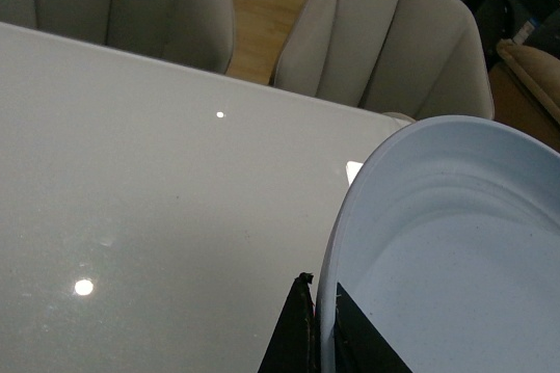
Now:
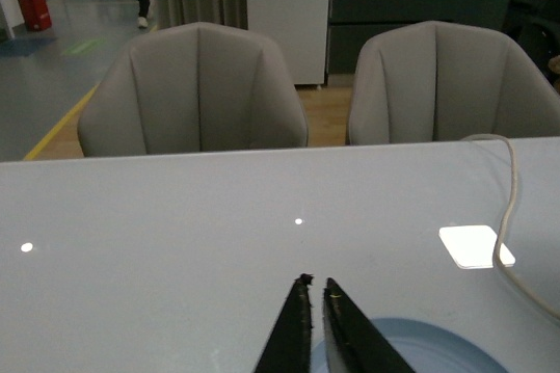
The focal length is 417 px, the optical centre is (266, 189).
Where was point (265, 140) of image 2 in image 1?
[182, 47]
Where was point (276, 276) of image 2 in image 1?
[135, 235]
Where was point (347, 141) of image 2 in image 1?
[272, 79]
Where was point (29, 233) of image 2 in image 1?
out of view
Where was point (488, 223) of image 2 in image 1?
hidden
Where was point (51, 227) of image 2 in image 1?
out of view
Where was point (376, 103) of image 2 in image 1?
[316, 43]
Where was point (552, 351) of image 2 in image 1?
out of view
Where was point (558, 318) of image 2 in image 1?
hidden
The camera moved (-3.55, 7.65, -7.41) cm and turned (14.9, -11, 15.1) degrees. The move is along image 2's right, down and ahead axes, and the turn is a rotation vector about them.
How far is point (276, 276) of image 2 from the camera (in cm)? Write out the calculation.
In image 1: (135, 235)
Lens distortion: small
With the camera's turn undone = (135, 235) rotated by (-14.9, 11, -15.1) degrees = (244, 370)
Shift in y = 370 - 276 = 94 px
Pixels from centre = 370 - 189 = 181 px
Depth = (focal length · move down - pixels from centre · move ahead) / shift = (417 · 7.65 - 181 · (-7.41)) / 94 = (3190.05 - (-1341.21)) / 94 = 4531.26 / 94 = 48.2 cm
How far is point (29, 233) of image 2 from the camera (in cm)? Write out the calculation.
In image 1: out of view, so can't triangulate
Depth ≈ 57.3 cm
